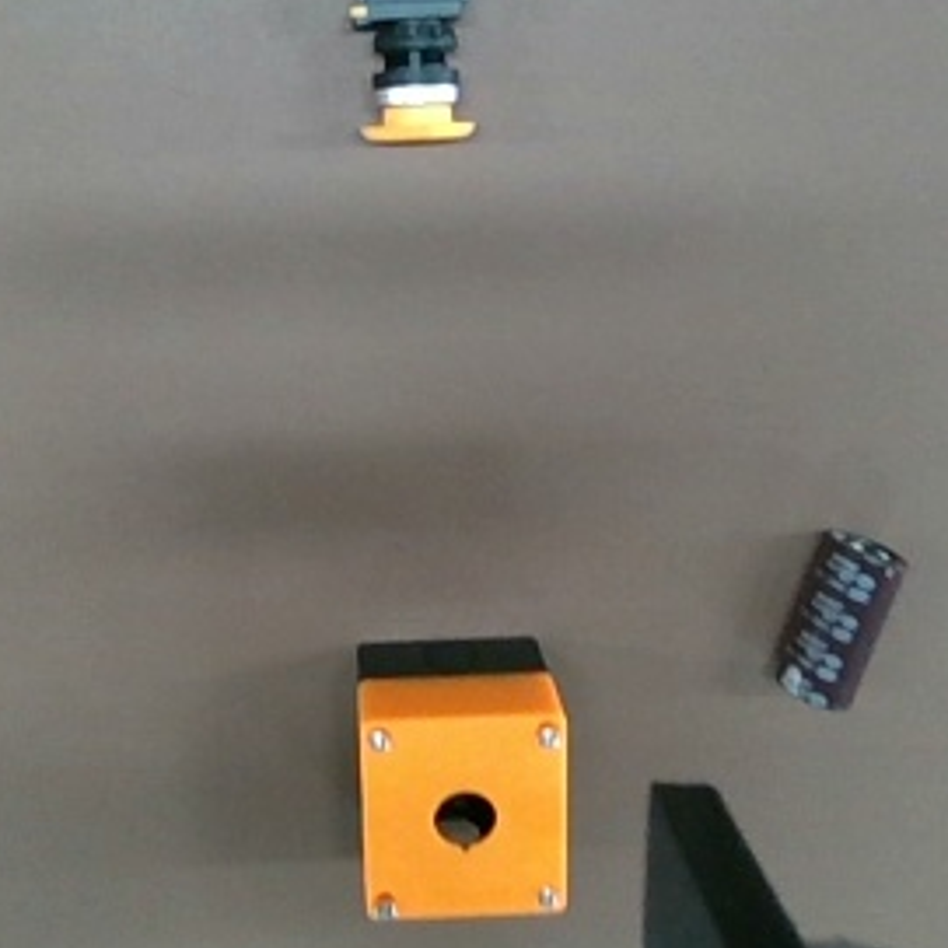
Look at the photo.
- If you kept only the pixel columns with index above width / 2, would the small dark cylinder at (844, 617) still be visible?
[1] no
[2] yes
- [2] yes
- Say the small dark cylinder at (844, 617) is blown leftward. Does it drift toward the edge or the middle of the image?
[1] the edge
[2] the middle
- [2] the middle
